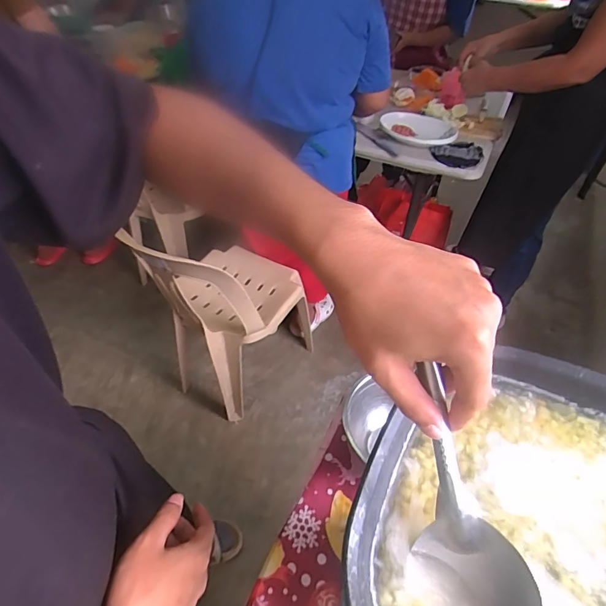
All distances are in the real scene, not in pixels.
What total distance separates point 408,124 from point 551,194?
1.722ft

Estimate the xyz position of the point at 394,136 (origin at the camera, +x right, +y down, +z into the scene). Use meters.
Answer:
(0.307, -0.558, 1.391)

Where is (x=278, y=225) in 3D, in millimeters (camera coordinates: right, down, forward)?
(-16, -51, 272)

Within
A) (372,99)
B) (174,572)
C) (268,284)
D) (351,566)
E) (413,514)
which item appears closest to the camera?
(351,566)

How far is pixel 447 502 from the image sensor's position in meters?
0.270

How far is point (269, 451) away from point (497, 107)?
154.4 cm

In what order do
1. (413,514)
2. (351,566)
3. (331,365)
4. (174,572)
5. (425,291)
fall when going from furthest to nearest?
(331,365) > (174,572) > (413,514) > (351,566) > (425,291)

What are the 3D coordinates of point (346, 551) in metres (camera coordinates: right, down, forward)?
(0.026, 0.152, 0.254)

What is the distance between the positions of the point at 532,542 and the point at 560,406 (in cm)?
12.4

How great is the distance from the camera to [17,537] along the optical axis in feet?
0.763

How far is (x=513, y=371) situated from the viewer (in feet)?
1.227

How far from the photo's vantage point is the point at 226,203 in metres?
0.305

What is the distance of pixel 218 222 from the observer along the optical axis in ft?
5.055

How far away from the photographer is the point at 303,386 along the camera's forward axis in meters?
1.604

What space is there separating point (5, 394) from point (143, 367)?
1443 millimetres

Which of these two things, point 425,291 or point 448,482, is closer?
point 425,291

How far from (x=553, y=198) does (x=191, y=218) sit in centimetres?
126.1

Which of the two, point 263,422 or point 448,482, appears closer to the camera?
point 448,482

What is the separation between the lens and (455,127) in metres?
1.399

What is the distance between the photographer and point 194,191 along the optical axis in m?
0.325

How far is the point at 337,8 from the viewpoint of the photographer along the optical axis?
834mm

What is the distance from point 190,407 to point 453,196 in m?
1.167
